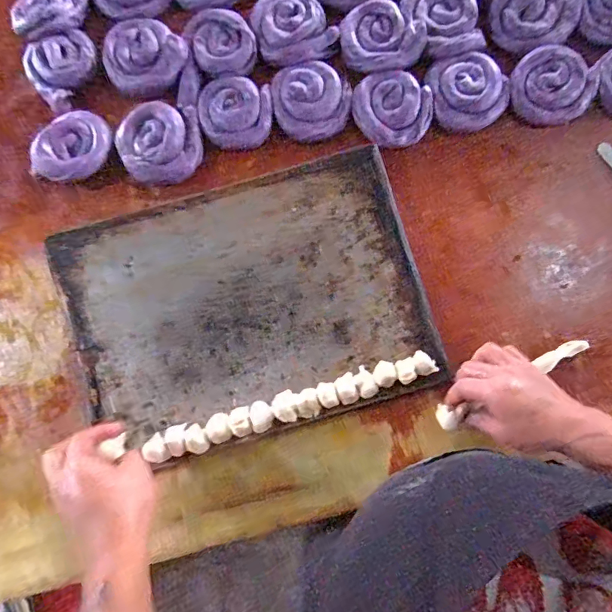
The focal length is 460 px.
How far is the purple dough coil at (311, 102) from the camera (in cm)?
63.5
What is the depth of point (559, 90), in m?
0.630
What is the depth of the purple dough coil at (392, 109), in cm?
63.6
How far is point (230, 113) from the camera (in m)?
0.626
